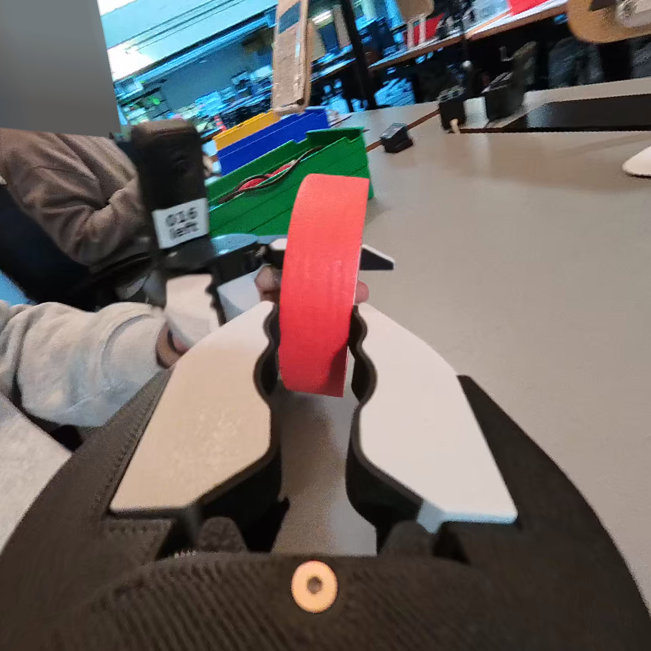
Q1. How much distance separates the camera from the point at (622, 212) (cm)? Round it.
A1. It's roughly 34 centimeters from the lens.

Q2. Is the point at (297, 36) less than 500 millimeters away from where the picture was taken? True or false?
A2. False.

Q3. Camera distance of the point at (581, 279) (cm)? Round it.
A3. It's 29 centimeters away.

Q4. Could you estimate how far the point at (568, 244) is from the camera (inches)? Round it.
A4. I'd estimate 13 inches.

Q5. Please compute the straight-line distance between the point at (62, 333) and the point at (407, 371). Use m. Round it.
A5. About 0.36 meters apart.

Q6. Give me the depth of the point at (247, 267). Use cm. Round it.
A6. That's 26 centimeters.

